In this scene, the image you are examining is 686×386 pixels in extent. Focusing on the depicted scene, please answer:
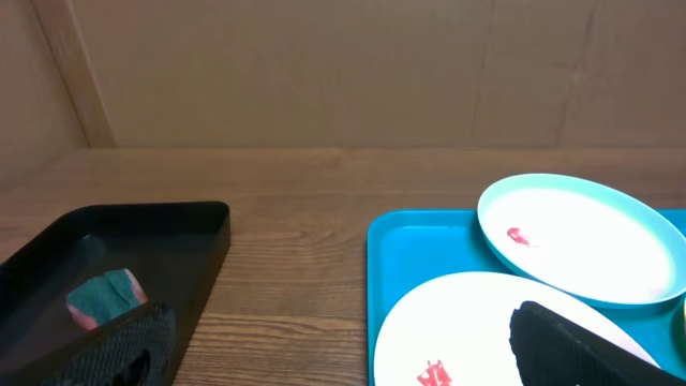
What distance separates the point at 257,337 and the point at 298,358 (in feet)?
0.133

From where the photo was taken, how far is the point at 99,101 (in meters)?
0.628

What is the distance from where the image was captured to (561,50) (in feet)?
1.713

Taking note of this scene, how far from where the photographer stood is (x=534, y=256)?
0.336m

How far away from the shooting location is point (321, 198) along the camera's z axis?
0.469m

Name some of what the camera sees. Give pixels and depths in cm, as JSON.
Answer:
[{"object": "blue plate", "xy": [584, 236], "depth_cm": 36.3}, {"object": "sponge", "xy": [104, 297], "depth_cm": 28.5}, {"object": "white plate", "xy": [461, 328], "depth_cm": 28.1}]

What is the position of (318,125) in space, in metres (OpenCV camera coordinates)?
(-0.045, -0.121, 0.615)

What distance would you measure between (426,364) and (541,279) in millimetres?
130

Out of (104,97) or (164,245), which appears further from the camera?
(104,97)

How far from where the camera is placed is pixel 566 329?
75 millimetres

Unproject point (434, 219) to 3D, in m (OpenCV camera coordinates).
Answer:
(0.103, 0.029, 0.399)

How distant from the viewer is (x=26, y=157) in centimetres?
56.5

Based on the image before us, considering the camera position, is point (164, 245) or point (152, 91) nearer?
point (164, 245)

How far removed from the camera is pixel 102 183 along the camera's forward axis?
52.7 cm

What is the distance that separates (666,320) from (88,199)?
0.664 metres

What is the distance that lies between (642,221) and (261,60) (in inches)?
21.65

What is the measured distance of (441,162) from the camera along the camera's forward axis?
0.551m

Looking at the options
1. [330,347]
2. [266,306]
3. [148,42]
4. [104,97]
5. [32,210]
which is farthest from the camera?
[104,97]
